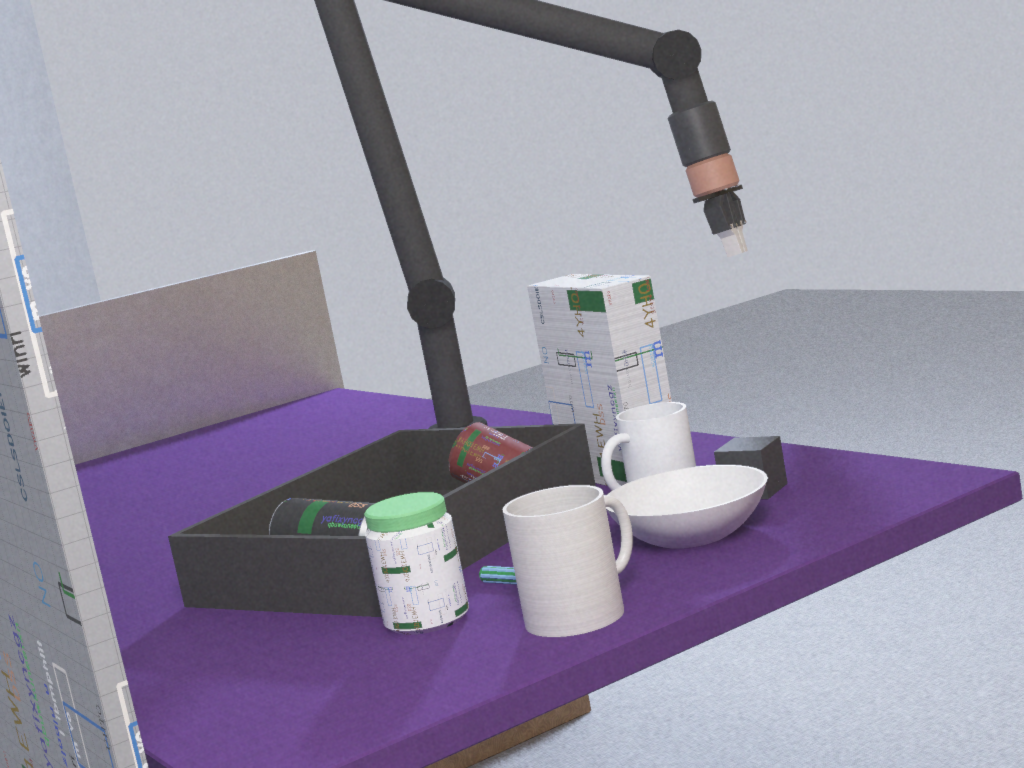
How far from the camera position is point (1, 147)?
5.82m

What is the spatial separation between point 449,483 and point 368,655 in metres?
0.52

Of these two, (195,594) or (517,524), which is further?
(195,594)

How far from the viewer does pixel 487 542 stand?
1.60 meters

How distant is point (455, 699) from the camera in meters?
1.24

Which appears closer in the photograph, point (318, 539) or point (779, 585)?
point (779, 585)

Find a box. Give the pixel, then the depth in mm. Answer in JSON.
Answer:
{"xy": [599, 354], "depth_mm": 1716}

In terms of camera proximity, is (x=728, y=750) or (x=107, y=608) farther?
(x=728, y=750)

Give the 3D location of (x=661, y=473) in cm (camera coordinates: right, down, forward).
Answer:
(14.8, 8.9, 160.1)

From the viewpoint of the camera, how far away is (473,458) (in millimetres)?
1713

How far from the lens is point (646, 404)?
1.72m

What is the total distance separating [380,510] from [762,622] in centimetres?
223.2

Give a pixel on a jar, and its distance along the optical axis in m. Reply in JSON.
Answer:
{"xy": [415, 563], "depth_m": 1.385}

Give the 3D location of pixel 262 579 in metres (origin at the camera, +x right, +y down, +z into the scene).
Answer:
(-0.239, 0.187, 1.544)

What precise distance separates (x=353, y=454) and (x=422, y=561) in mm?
457

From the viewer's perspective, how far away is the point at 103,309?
2494mm

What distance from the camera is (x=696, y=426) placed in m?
5.40

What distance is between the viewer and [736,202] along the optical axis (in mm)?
2061

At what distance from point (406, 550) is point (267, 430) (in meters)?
1.12
